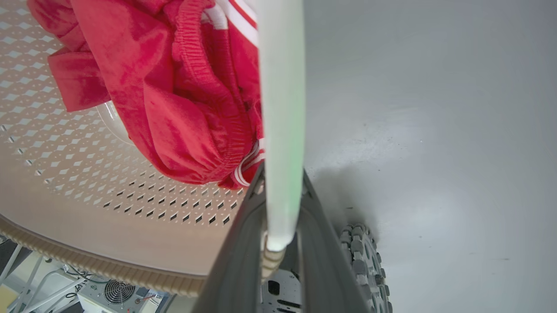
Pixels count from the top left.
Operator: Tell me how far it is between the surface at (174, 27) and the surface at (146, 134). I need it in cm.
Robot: roughly 10.5 centimetres
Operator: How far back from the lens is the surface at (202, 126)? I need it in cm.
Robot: roughly 17.9 centimetres
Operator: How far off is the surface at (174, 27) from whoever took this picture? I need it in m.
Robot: roughly 0.197 metres
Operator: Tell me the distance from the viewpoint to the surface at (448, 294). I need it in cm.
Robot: roughly 31.9 centimetres
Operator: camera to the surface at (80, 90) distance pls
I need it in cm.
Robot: roughly 22.5 centimetres
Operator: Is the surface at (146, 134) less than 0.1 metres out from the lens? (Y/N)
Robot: N
